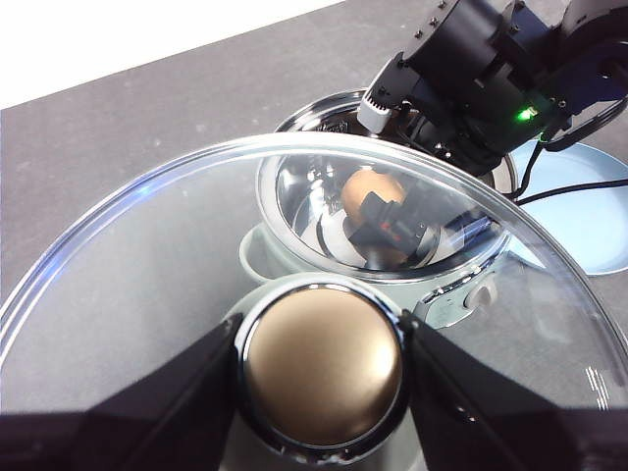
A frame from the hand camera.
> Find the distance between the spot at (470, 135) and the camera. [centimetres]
33 cm
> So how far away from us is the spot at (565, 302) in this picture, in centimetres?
17 cm
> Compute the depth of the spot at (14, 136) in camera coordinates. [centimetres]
69 cm
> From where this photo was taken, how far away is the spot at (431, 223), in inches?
9 in
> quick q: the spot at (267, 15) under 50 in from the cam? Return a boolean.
true
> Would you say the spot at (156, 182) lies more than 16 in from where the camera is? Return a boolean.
false
